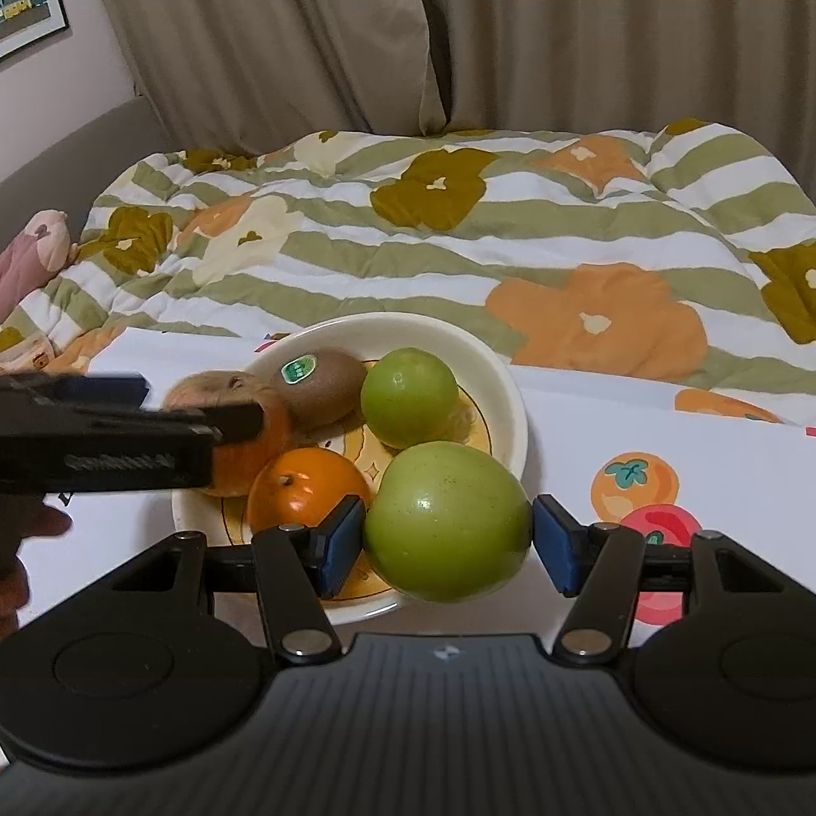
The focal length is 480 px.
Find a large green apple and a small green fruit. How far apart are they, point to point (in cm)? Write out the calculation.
Large green apple: pixel (448, 520), depth ≈ 11.9 cm
Small green fruit: pixel (409, 399), depth ≈ 23.8 cm
Offset in the image plane ≈ 3.4 cm
Depth offset = 23.8 - 11.9 = 11.9 cm
Straight-line distance = sqrt(offset in the image plane^2 + depth offset^2) = sqrt(3.4^2 + 11.9^2) = 12.4 cm
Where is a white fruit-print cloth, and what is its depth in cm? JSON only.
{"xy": [757, 485], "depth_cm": 21.3}
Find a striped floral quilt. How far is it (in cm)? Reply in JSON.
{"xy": [502, 223], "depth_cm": 70.9}
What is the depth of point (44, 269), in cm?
80.3
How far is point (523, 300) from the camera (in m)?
0.61
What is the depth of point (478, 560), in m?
0.12
